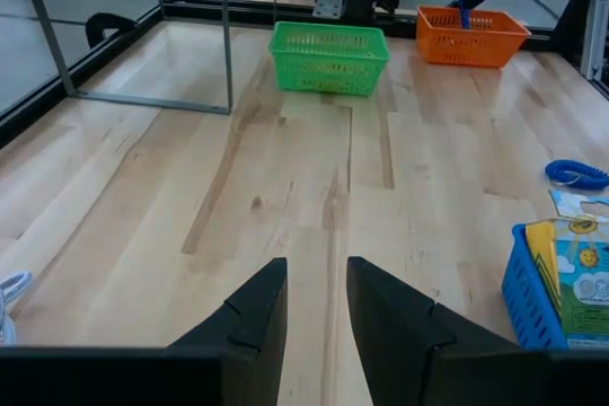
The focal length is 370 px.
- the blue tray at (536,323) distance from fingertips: 18.0 cm.
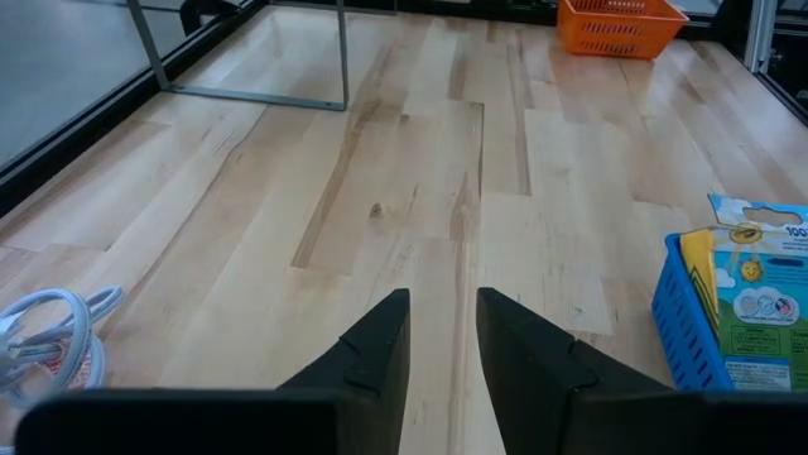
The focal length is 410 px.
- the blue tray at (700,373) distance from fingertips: 17.5 cm.
